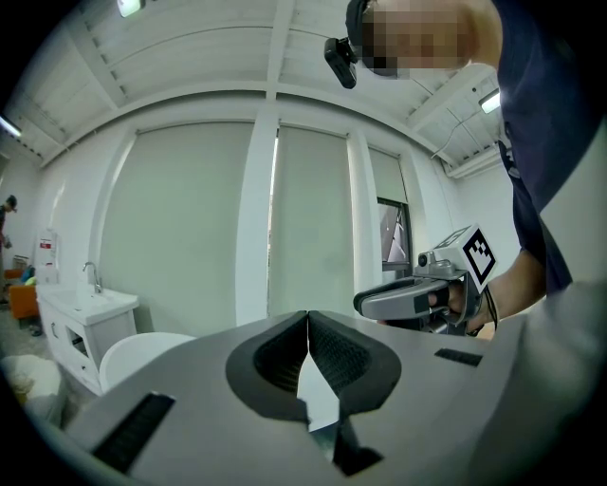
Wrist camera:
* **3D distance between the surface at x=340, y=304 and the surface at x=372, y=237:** 616 mm
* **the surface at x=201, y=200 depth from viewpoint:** 973 mm
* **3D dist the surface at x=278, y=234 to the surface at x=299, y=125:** 1181 mm
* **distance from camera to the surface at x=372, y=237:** 1091 mm
